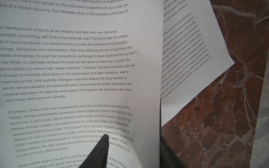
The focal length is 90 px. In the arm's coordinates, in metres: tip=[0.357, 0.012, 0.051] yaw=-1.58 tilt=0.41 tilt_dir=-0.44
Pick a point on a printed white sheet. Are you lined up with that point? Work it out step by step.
Printed white sheet: pixel (73, 73)
Spot straight below the gripper: (124, 119)
Error right in the image ≈ -0.063 m
Error up in the image ≈ 0.062 m
Image right, in the arm's axes = (cos(yaw), sin(yaw)) = (cos(-1.58), sin(-1.58)) = (-0.009, -1.000)
Image up, in the arm's axes = (-sin(yaw), cos(yaw)) = (1.000, -0.009)
Move = error right × image right + error up × image up = -0.063 × (-0.009, -1.000) + 0.062 × (1.000, -0.009) = (0.063, 0.062) m
Target = tip + move = (0.357, 0.012) + (0.063, 0.062) = (0.420, 0.074) m
Distance to move = √(0.063² + 0.062²) = 0.088 m
Lined up (within 0.02 m)? 0.088 ≥ 0.02, so no
